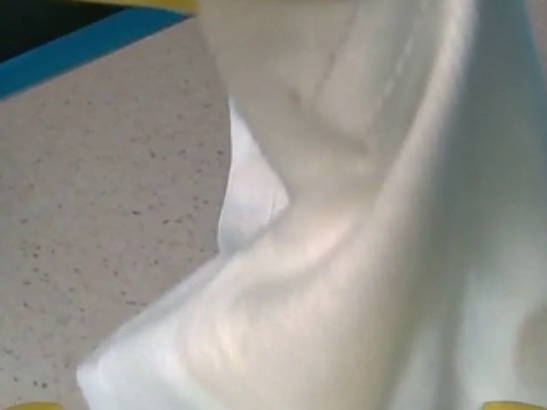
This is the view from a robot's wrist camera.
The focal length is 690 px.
I want to know how far the spot at pixel [51, 156] is from the spot at pixel [2, 119].
Options: 12.3 cm | 5.2 cm | 3.3 cm | 8.0 cm

8.0 cm

the depth at the spot at pixel [214, 91]?
Options: 26.8 cm | 260.5 cm | 122.1 cm | 57.2 cm

57.2 cm

From where this photo was taken, how far away is the spot at pixel [34, 171]?
Options: 134.8 cm | 85.2 cm | 53.8 cm | 34.0 cm

53.8 cm

How much extra depth does the spot at pixel [96, 16] have over the spot at pixel [51, 156]?
Options: 44.5 cm | 25.1 cm | 8.0 cm | 14.2 cm

14.2 cm

Estimate the camera's range to the spot at pixel [2, 119].
Options: 37.9 cm | 59.0 cm

59.0 cm

